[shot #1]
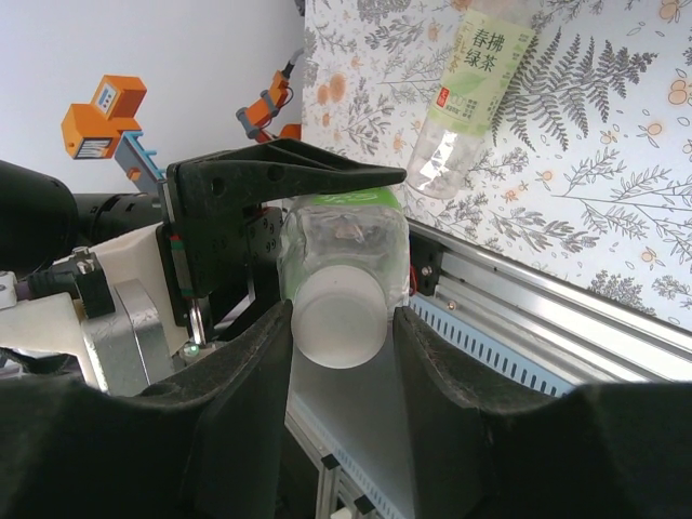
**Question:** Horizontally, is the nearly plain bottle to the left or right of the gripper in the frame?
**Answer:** right

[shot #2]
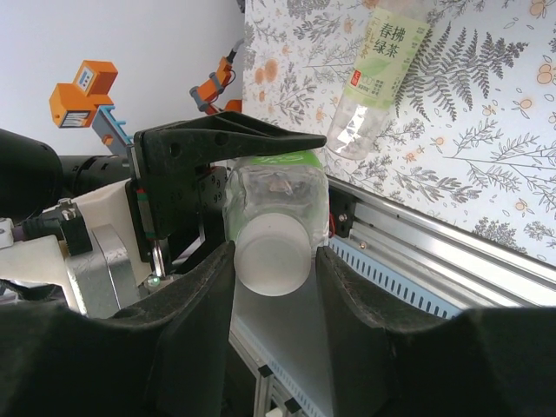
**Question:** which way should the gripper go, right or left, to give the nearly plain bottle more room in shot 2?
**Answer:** left

